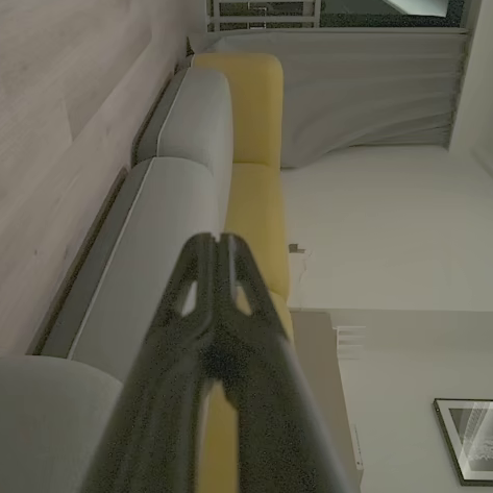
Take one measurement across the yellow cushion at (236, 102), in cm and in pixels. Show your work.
Physical span: about 63.2 cm
Opposite edges: (235, 160), (238, 53)
Span in pixels = sqrt((238 - 235)^2 + (160 - 53)^2) = 107 px
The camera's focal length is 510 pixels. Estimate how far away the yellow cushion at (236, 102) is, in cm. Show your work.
Depth = focal length * physical span / span in pixels = 510 * 63.2 / 107 = 301.2 cm
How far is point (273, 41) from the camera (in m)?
3.594
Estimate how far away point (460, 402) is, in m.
2.382
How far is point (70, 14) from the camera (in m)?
1.340
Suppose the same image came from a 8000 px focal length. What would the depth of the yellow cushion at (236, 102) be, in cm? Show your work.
Depth = focal length * physical span / span in pixels = 8000 * 63.2 / 107 = 4725.2 cm
